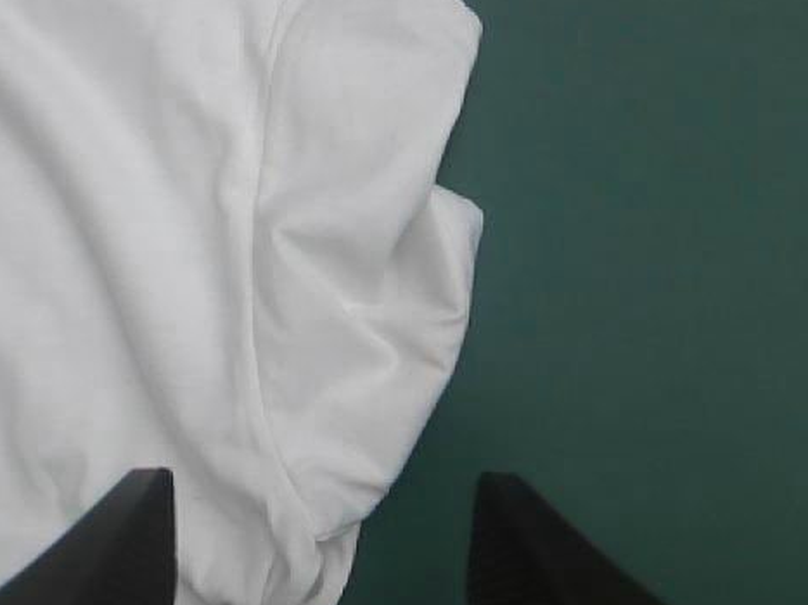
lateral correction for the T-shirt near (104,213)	Left
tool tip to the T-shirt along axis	20.5 cm
